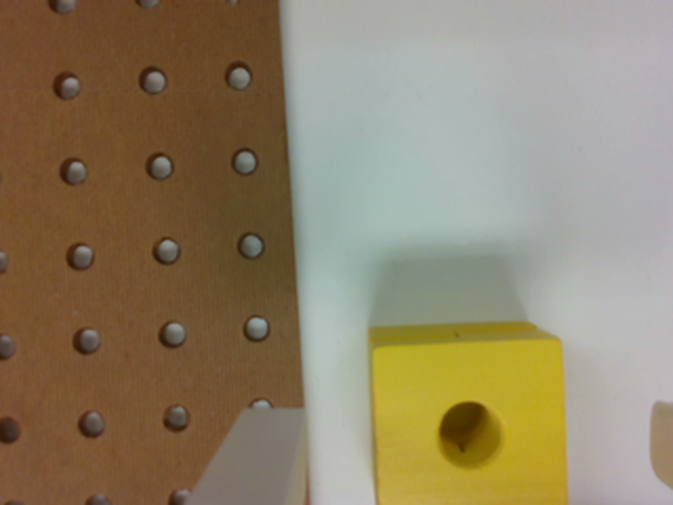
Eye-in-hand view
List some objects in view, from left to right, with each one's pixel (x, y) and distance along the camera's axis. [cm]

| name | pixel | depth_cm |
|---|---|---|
| brown pegboard | [148, 291] | 19.4 |
| yellow block | [463, 413] | 19.0 |

